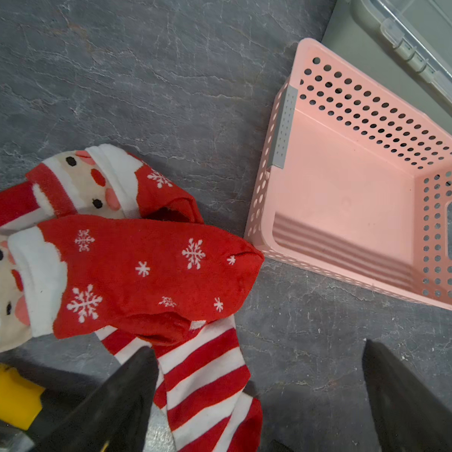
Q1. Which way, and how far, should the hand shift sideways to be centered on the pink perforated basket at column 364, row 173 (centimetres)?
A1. About 15.2 centimetres to the right, I think.

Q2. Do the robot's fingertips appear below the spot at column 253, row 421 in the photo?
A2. No.

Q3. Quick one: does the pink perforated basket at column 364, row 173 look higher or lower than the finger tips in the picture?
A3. In the picture, the pink perforated basket at column 364, row 173 appears higher than the finger tips.

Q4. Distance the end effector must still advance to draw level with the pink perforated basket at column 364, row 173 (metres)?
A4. 0.290 metres in the pointing direction.

